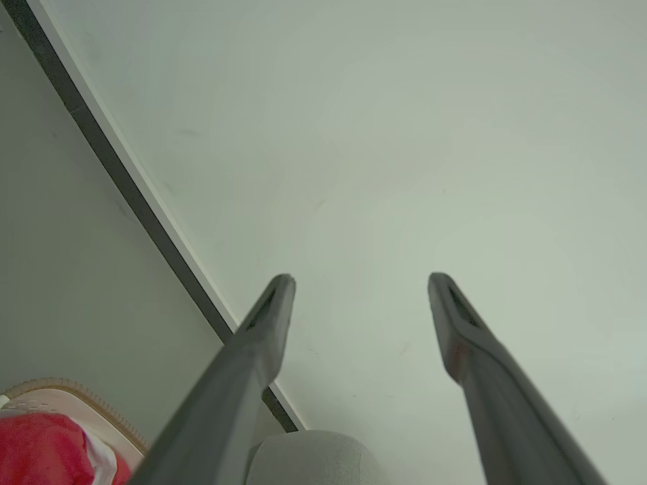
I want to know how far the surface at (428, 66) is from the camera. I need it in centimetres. 54.6 cm
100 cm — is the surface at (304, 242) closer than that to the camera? yes
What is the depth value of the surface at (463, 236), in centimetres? 66.6 cm
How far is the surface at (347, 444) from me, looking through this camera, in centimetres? 66.0 cm
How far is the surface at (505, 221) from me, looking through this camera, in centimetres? 64.0 cm
